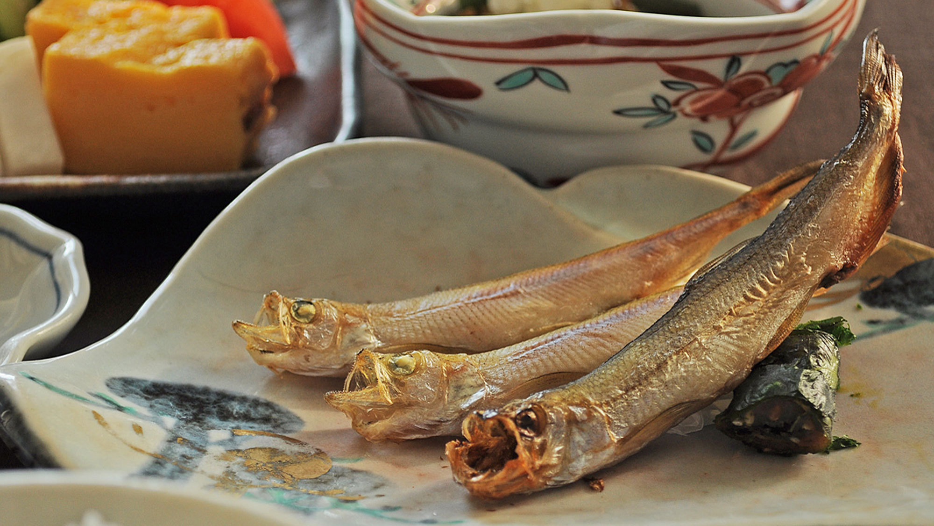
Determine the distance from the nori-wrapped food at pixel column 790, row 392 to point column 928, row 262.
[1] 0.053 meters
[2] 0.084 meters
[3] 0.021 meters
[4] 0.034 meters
2
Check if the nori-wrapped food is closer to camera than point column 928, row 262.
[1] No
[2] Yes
2
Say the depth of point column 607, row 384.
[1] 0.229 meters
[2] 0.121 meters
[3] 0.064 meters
1
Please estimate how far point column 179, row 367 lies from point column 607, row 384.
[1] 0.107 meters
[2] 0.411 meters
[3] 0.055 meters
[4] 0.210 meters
1
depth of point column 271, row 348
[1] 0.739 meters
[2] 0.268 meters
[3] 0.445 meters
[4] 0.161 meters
2
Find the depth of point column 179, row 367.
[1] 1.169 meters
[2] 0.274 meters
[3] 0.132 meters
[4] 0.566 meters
2
